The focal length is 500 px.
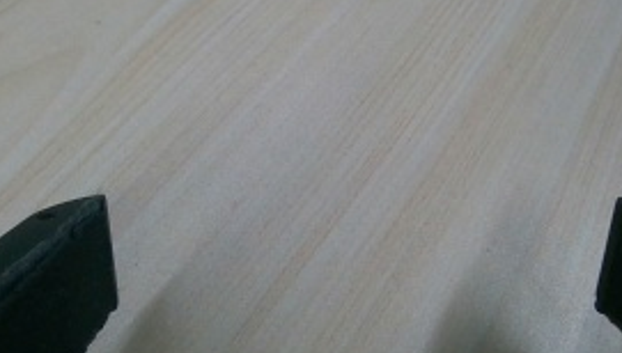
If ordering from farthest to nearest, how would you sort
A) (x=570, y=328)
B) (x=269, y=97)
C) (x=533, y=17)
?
(x=533, y=17) → (x=269, y=97) → (x=570, y=328)

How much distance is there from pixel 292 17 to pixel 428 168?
0.064 metres

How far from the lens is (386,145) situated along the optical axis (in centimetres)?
13.3

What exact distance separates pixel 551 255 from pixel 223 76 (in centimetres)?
9.8

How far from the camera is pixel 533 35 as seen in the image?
0.517 feet

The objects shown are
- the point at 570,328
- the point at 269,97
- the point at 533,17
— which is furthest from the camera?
the point at 533,17

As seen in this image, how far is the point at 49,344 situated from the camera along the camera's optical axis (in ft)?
0.222

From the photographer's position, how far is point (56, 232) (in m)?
0.071

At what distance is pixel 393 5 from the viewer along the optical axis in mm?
159

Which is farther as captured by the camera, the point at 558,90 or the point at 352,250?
the point at 558,90

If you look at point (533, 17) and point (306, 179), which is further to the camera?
point (533, 17)

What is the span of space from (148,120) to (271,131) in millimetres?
33

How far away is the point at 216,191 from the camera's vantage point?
0.403 ft

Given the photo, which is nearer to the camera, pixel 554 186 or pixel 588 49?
pixel 554 186

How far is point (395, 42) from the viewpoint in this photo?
151 millimetres

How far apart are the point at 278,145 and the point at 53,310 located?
73 mm

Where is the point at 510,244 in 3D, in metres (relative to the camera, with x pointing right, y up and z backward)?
(0.049, -0.017, -0.121)

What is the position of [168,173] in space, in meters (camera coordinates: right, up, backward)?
(-0.035, 0.001, -0.124)

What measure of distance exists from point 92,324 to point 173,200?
0.148ft

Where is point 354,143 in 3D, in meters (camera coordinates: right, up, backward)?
(0.012, 0.009, -0.132)

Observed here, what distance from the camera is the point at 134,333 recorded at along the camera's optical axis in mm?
105

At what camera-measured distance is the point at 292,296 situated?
111 millimetres

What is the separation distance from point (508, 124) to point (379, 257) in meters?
0.056
